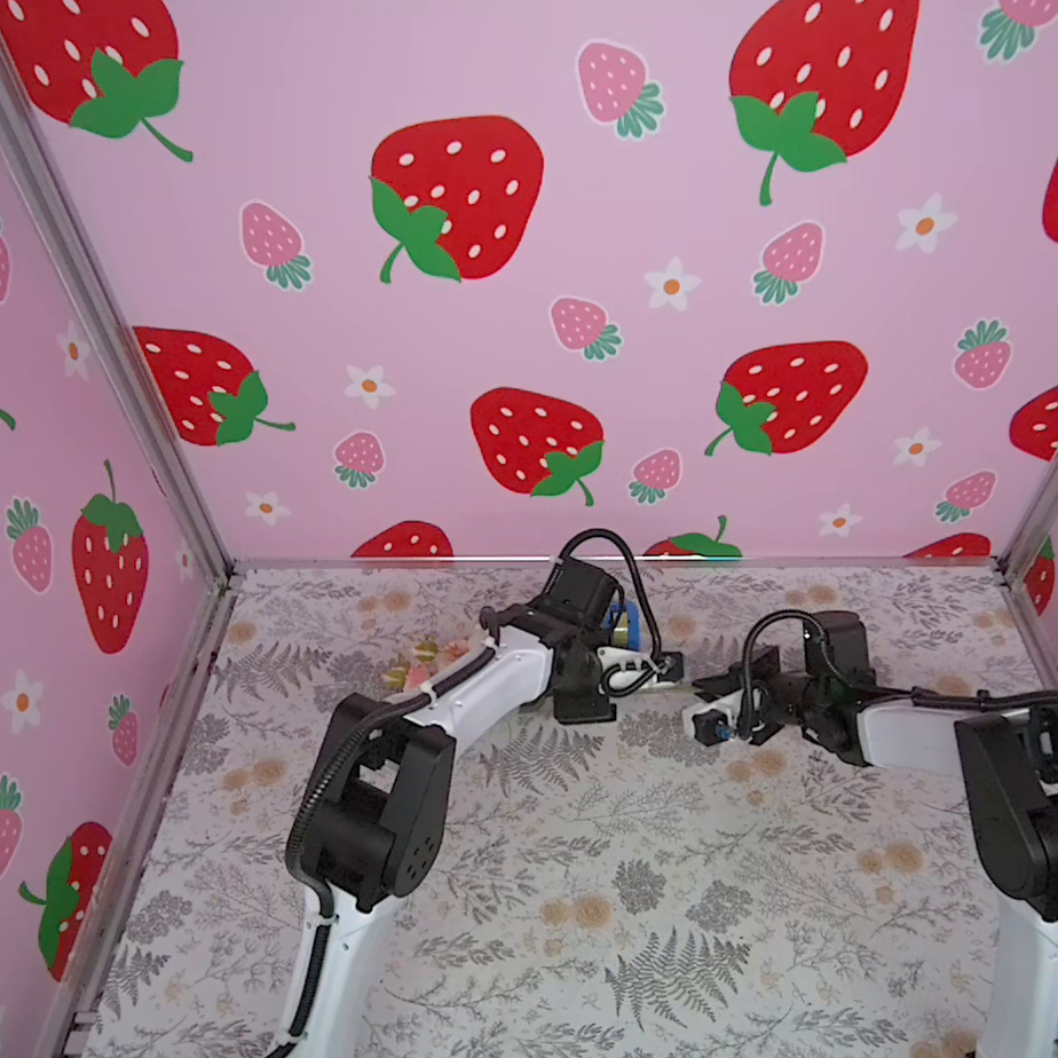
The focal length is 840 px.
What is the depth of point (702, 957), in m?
0.873
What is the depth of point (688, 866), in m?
0.936
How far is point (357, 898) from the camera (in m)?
0.597
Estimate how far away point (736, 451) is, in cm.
112.7
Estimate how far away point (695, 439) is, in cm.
111.6
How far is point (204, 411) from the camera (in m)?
1.067
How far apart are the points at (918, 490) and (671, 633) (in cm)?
40.6
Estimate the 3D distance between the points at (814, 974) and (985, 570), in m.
0.689
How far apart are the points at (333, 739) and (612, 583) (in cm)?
35.8
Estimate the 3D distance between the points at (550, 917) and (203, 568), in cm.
74.2
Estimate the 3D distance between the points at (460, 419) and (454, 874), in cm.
56.9
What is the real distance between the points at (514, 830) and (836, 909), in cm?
36.5
